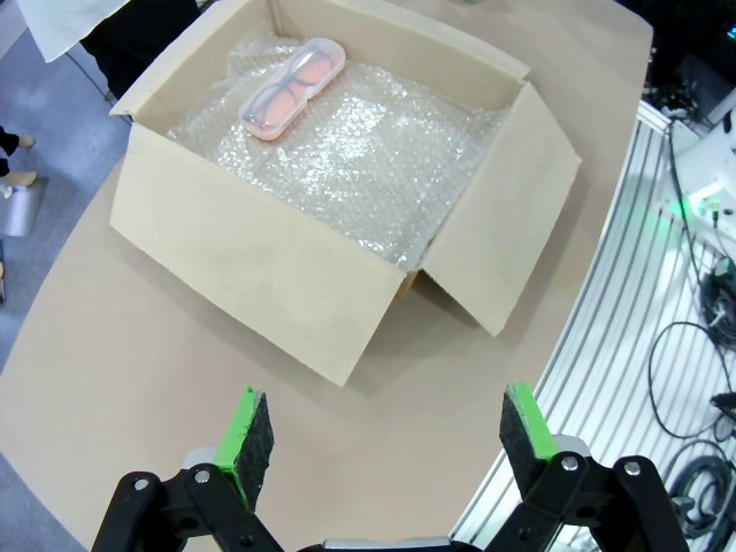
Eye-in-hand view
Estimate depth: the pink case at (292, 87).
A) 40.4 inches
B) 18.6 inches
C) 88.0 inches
B
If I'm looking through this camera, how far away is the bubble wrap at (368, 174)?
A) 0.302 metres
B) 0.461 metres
B
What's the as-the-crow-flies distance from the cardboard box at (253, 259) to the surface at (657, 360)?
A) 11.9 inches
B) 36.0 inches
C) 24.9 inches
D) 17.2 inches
C
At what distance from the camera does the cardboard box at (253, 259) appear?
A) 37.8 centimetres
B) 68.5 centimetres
A
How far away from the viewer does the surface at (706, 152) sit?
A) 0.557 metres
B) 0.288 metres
A
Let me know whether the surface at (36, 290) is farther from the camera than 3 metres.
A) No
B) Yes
A
